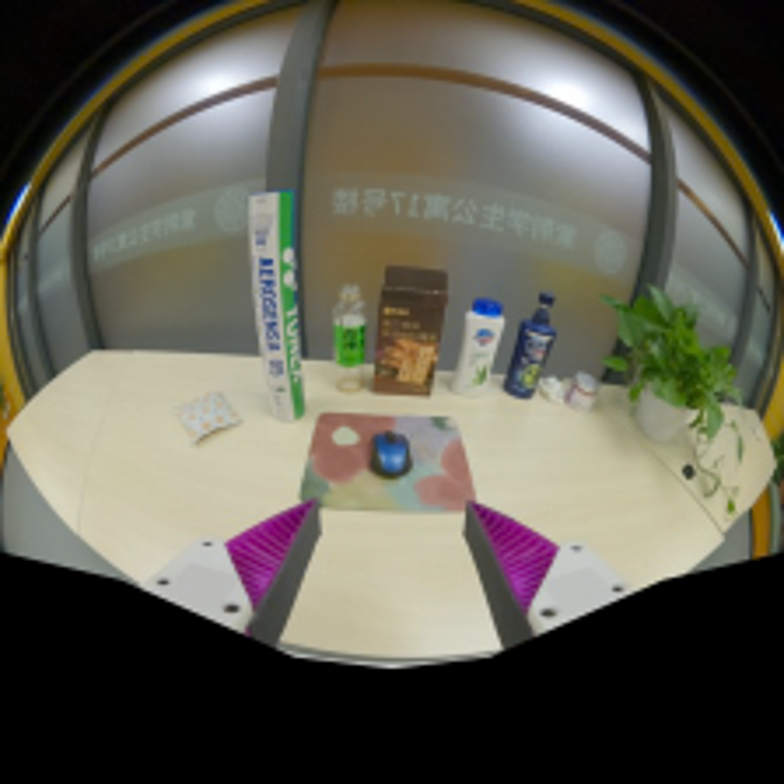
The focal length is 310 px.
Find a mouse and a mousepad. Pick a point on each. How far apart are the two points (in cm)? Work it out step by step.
Mouse: pixel (390, 453), depth ≈ 44.1 cm
Mousepad: pixel (337, 474), depth ≈ 44.5 cm
Gap across the image ≈ 8.6 cm
Depth gap = 44.5 - 44.1 = 0.4 cm
Distance = sqrt(gap across the image^2 + depth gap^2) = sqrt(8.6^2 + 0.4^2) = 8.6 cm
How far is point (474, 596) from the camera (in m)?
0.299
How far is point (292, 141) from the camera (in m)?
0.459
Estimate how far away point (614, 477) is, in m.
0.455
